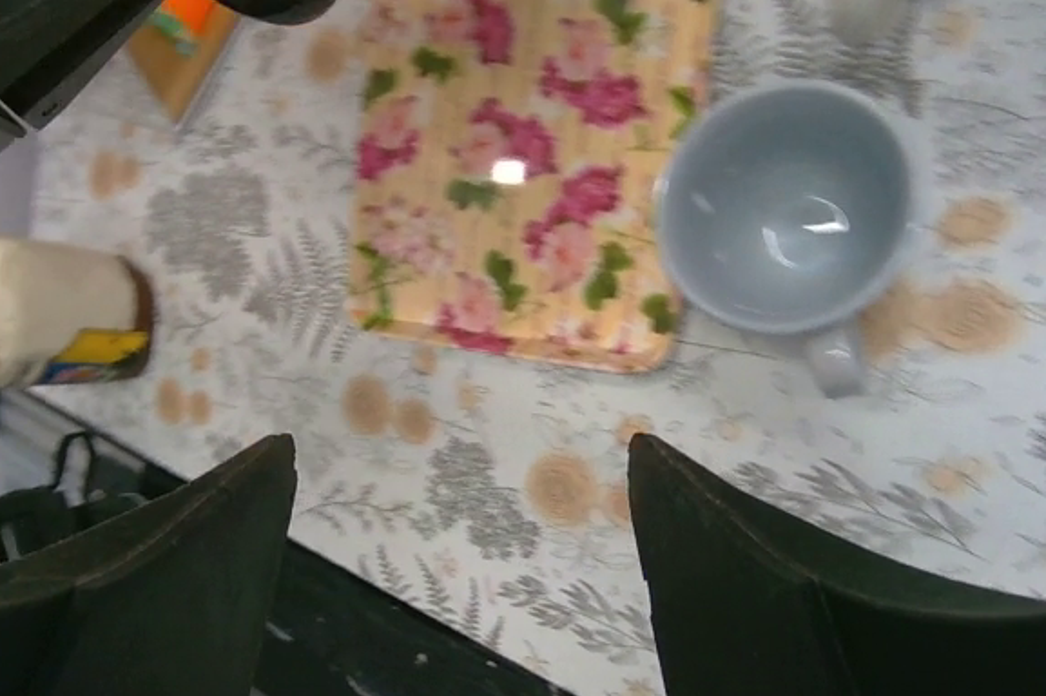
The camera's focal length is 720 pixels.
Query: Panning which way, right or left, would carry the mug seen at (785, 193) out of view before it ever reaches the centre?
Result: left
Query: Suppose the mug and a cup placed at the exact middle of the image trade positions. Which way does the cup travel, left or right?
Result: right
